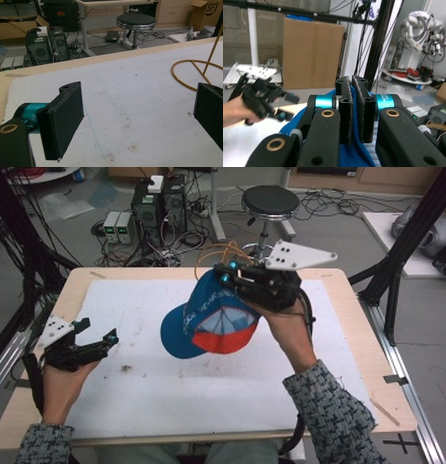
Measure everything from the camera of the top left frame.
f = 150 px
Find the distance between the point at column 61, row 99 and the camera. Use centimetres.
7.8 cm.
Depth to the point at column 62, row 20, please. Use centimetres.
260.5 cm.
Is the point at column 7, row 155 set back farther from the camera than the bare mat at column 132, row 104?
Nope.
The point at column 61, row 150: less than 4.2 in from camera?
Yep.
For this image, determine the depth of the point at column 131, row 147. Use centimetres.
22.1 cm.
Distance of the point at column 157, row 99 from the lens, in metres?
0.302 m.
